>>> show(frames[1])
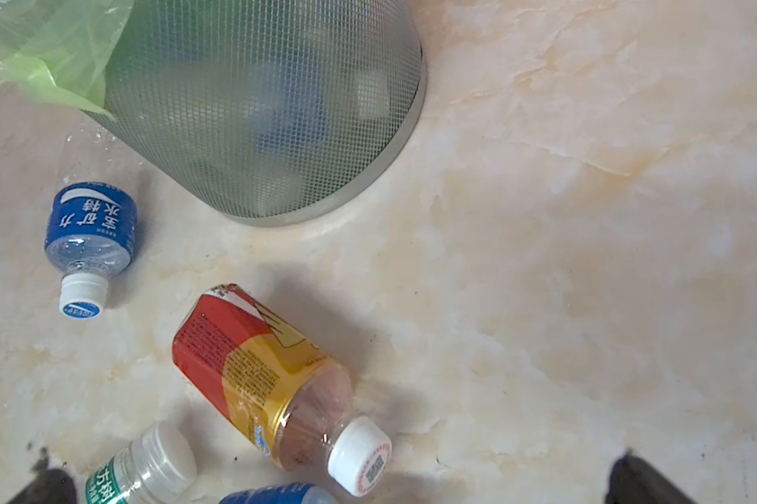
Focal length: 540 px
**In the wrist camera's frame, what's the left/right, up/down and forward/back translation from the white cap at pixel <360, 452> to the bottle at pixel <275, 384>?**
4.2 cm left, then 2.3 cm up, then 1.9 cm forward.

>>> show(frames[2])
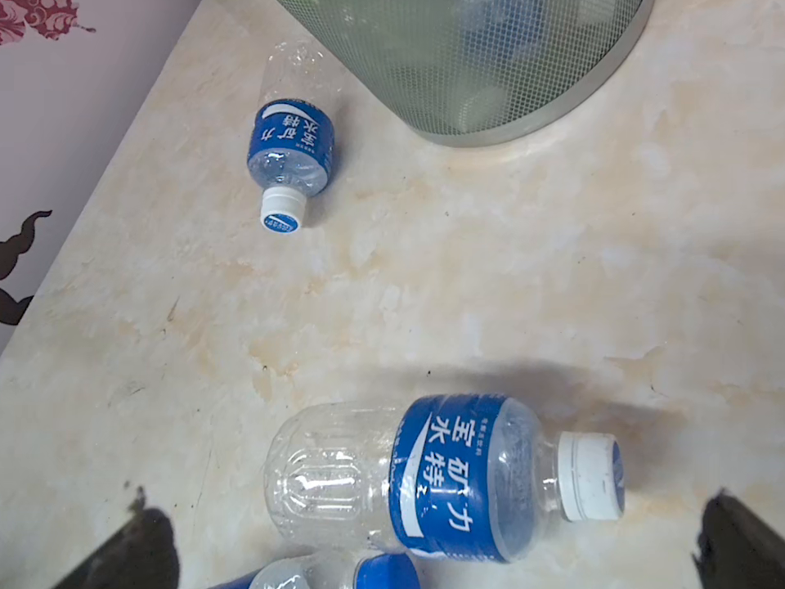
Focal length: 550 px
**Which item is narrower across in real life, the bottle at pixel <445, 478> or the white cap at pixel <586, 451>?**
The white cap.

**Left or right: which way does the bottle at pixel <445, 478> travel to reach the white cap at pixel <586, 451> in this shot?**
Right.

